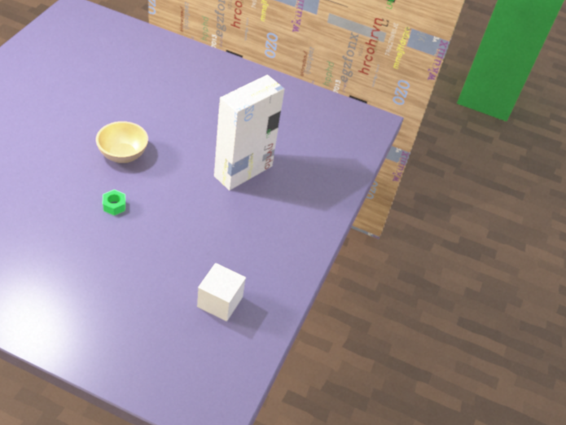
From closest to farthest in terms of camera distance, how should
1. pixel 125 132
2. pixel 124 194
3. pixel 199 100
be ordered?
pixel 124 194, pixel 125 132, pixel 199 100

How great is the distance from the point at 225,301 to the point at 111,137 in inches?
14.95

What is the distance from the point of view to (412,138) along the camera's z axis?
175.4 cm

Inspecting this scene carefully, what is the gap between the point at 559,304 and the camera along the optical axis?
6.468 ft

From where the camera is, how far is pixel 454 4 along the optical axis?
4.848 ft

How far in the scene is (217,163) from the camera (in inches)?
44.29

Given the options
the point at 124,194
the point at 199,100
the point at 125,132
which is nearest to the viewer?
the point at 124,194

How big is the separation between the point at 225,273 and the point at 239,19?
92.1 cm

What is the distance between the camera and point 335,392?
1.72 m

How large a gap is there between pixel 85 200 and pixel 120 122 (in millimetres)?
151

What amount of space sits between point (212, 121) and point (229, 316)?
0.39 metres

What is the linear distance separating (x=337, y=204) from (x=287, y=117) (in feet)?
0.69

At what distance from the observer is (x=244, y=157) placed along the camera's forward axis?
1107 mm

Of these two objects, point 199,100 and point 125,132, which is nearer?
point 125,132

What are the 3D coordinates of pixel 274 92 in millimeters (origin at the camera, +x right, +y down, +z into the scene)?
(-13, -175, 1052)

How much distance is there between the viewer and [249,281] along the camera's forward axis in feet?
3.38

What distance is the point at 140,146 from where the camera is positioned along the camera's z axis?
116.1 cm

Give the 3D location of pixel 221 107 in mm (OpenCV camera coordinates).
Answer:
(-89, -151, 1042)

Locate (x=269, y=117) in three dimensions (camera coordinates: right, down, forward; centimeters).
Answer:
(-2.0, -14.2, 108.4)

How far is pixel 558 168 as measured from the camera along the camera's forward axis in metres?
2.33

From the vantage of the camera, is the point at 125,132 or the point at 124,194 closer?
the point at 124,194

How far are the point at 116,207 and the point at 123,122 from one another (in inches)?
6.58
